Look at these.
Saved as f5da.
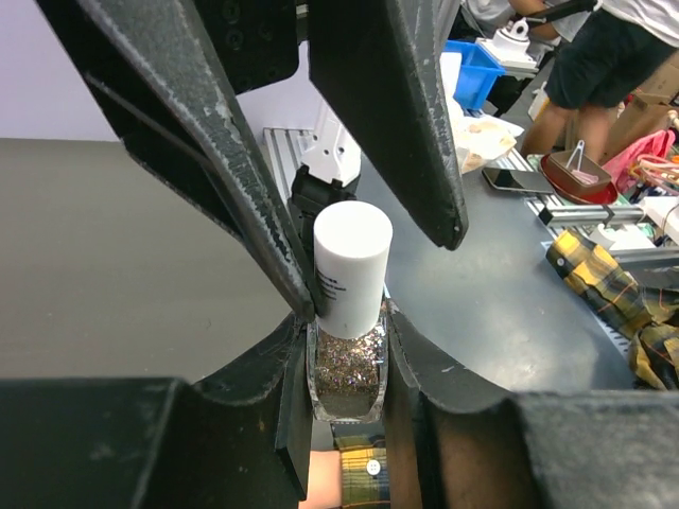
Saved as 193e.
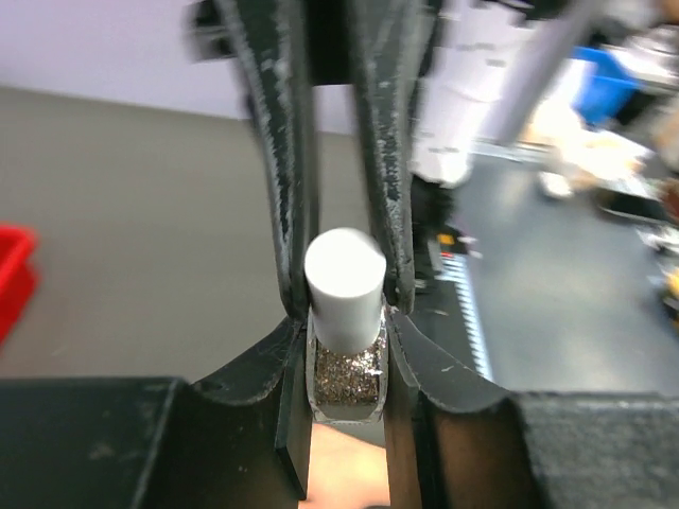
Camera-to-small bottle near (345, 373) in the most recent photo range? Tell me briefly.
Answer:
Looks like 10.6 centimetres.
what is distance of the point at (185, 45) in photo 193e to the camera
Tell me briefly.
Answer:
It's about 69.3 centimetres away.
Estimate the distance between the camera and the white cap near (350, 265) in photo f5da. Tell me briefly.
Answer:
7.8 centimetres or so.
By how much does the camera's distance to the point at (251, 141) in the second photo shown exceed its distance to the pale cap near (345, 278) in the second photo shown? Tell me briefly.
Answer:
65.2 centimetres more distance.
